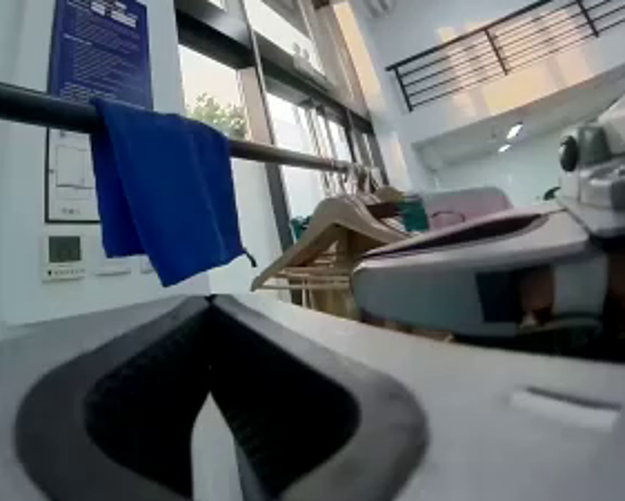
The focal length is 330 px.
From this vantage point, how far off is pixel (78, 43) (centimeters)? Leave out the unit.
53.5
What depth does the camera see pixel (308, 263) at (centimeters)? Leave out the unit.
83.4
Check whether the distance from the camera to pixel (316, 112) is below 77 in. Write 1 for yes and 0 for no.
0
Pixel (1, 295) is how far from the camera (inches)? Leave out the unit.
17.1
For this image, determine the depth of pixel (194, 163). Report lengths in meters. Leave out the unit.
0.272
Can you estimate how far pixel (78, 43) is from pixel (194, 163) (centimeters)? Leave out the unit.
62.7
